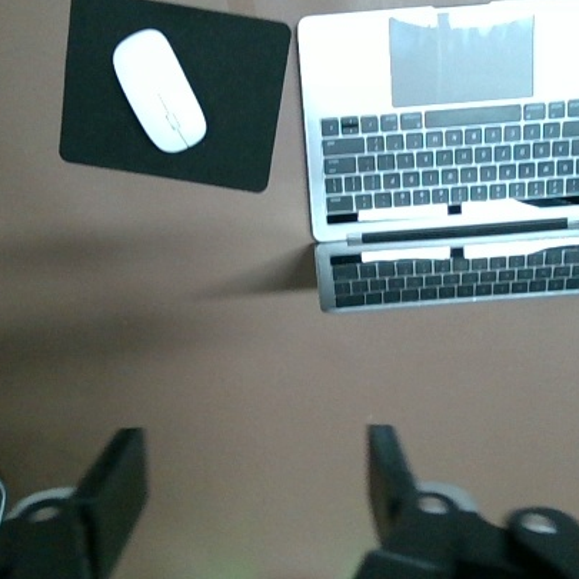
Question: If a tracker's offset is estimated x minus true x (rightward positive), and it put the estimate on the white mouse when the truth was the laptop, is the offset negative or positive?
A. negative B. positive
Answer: A

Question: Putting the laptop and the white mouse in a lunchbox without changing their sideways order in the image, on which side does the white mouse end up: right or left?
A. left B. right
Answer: A

